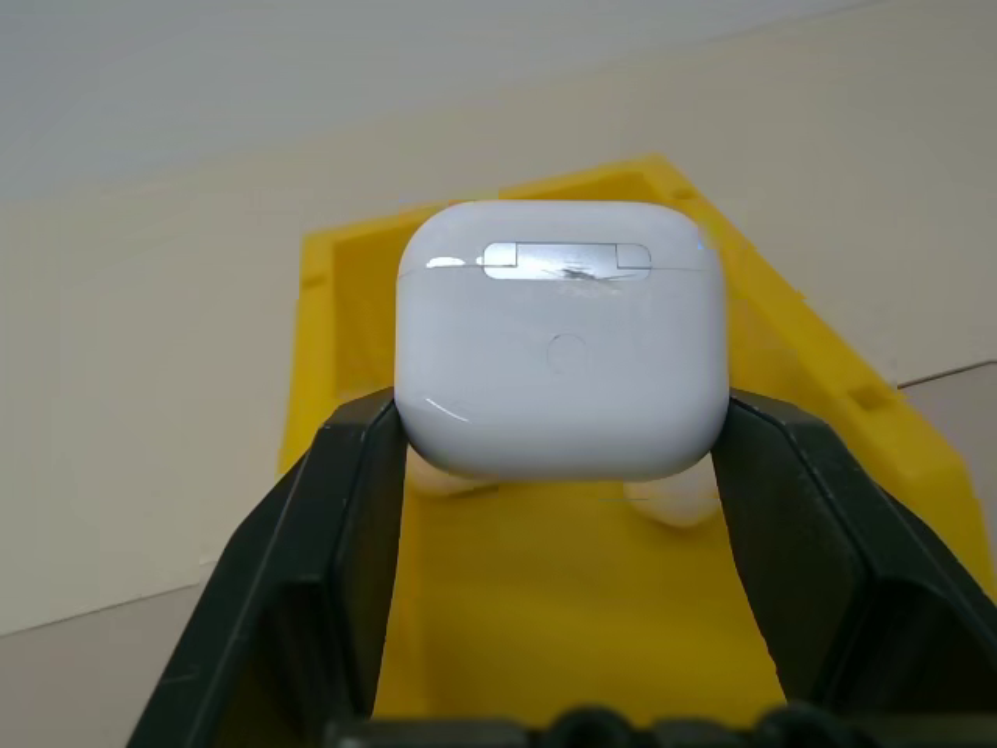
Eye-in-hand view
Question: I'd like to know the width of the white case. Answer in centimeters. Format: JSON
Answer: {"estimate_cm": 4.9}

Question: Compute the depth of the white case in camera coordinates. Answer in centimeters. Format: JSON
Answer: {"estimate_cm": 8.8}

